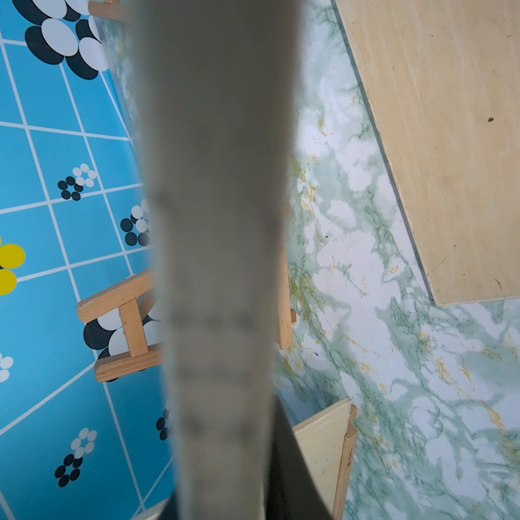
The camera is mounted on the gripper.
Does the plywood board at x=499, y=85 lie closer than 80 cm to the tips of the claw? Yes
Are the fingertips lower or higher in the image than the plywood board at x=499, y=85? Lower
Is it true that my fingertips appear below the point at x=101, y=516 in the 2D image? No
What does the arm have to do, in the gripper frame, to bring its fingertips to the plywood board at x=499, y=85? 22.4 cm to the right; 8.9 cm up; 21.6 cm forward
